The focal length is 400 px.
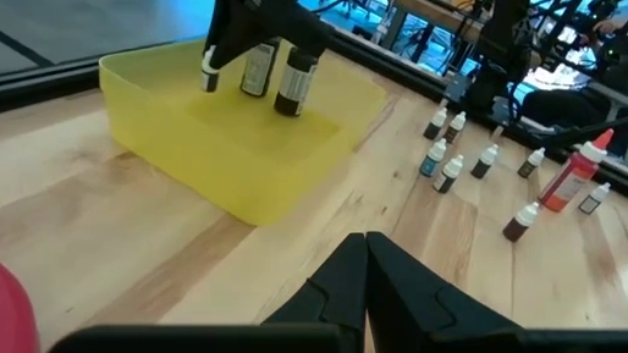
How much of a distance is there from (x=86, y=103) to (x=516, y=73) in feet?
2.000

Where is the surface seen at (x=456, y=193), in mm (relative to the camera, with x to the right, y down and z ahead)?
(171, 21, 467)

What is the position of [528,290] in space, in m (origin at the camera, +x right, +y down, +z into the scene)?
(0.203, 0.108, 0.362)

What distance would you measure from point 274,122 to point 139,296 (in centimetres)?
26.7

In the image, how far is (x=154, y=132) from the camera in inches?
12.59

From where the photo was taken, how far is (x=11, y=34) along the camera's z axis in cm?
213.5

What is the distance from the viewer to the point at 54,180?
0.294 m

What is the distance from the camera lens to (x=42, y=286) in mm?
229

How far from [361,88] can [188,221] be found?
27.6 centimetres

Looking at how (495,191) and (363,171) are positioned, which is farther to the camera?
(495,191)

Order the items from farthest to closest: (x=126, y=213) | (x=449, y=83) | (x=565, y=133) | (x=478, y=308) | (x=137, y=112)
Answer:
(x=449, y=83) → (x=565, y=133) → (x=137, y=112) → (x=126, y=213) → (x=478, y=308)

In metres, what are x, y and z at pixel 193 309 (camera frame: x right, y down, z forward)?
(-0.074, 0.082, 0.245)

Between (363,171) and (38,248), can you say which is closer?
(38,248)

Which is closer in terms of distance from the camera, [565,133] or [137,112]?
[137,112]

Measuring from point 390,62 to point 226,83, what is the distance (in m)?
0.395

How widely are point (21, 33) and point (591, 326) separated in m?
2.733

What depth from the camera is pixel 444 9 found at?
6.059 ft

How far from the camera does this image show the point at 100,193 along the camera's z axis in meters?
0.297

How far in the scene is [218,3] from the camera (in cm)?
38.5

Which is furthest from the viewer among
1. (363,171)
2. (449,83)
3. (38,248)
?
(449,83)

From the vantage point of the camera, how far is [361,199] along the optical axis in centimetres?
39.5

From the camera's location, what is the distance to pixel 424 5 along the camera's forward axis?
1.822 meters

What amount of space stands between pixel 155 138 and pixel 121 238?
0.089 meters
